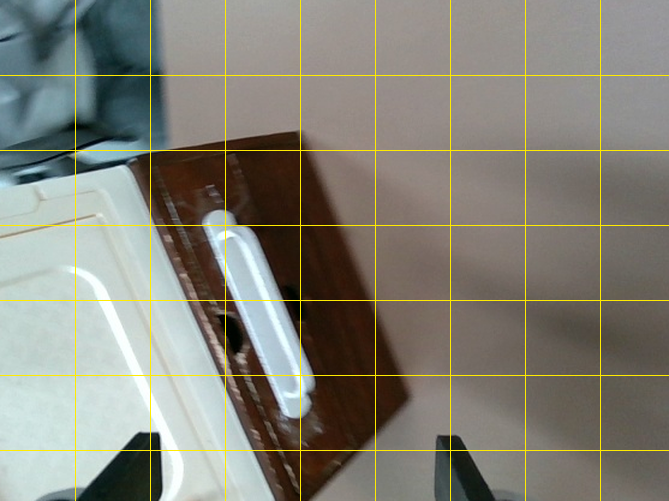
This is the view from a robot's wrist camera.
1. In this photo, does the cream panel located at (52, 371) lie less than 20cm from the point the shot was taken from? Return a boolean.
false
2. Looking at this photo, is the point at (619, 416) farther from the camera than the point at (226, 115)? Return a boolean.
false
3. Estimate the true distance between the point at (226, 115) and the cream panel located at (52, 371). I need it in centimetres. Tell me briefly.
Somewhere around 39.7cm.
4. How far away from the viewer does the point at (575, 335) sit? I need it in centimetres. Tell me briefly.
42.3cm, roughly.
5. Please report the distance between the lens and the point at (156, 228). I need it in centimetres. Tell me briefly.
I'd estimate 40.8cm.
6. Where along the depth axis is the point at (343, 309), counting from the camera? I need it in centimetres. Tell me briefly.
The depth is 52.9cm.
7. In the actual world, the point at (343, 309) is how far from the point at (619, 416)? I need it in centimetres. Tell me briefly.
Just about 28.6cm.
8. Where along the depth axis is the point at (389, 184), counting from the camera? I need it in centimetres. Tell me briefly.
49.5cm from the camera.
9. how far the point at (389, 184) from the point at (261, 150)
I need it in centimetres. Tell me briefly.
~14.1cm
